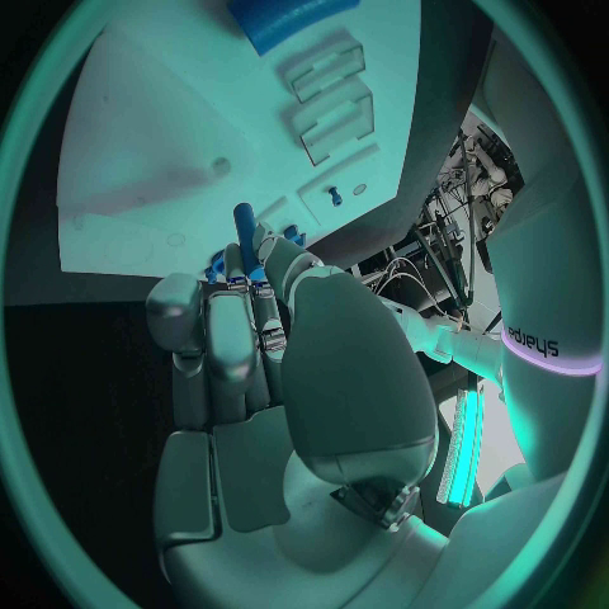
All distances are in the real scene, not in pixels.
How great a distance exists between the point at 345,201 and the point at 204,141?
0.692ft

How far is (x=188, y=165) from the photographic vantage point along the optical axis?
0.109 metres

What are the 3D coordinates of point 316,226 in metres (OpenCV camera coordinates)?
(0.030, -0.112, 0.295)

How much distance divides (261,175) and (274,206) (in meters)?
0.051

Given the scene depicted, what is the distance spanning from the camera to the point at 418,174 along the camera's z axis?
0.240m

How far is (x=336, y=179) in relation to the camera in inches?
7.61

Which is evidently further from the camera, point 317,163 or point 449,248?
point 449,248

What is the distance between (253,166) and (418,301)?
157.9cm

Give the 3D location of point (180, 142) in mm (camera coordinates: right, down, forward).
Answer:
(-91, -99, 89)

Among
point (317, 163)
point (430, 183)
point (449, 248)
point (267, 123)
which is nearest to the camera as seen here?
point (267, 123)

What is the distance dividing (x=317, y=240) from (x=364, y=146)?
0.206 meters

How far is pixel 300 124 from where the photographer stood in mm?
108

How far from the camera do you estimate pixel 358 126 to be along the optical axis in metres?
0.115

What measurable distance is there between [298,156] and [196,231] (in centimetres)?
14.3

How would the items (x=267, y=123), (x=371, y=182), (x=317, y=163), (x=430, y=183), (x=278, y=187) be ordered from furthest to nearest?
(x=430, y=183) → (x=371, y=182) → (x=278, y=187) → (x=317, y=163) → (x=267, y=123)

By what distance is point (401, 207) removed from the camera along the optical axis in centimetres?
35.6

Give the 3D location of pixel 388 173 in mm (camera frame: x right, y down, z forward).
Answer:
(140, -165, 216)

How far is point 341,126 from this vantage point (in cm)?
11.4

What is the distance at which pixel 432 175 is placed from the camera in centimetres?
25.2

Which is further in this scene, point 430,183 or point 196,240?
point 430,183

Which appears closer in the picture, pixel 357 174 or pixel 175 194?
pixel 175 194

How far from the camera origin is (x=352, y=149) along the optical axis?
159 millimetres

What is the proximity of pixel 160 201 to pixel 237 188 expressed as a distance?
8.1cm
